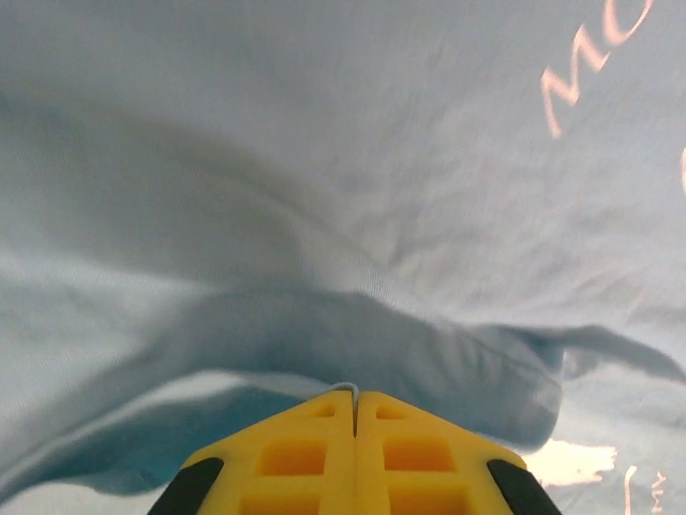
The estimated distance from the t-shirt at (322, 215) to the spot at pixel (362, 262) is 20 mm.
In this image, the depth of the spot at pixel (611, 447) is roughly 211 mm.
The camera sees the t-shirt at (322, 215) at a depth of 114 mm.
